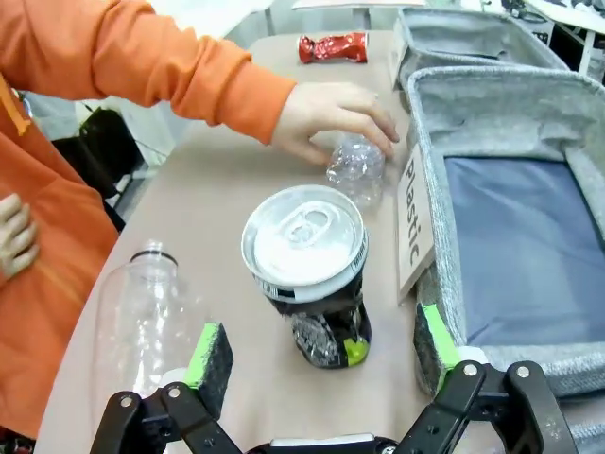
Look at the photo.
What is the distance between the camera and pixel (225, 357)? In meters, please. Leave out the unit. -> 0.129
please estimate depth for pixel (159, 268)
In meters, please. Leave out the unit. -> 0.248
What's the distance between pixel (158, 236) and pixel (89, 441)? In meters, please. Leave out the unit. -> 0.217
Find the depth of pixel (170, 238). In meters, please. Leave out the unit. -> 0.338
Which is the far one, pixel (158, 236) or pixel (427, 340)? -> pixel (158, 236)
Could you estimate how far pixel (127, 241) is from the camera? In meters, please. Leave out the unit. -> 0.347
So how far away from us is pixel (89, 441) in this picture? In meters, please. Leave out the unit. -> 0.207
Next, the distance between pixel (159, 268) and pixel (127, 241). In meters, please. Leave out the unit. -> 0.131
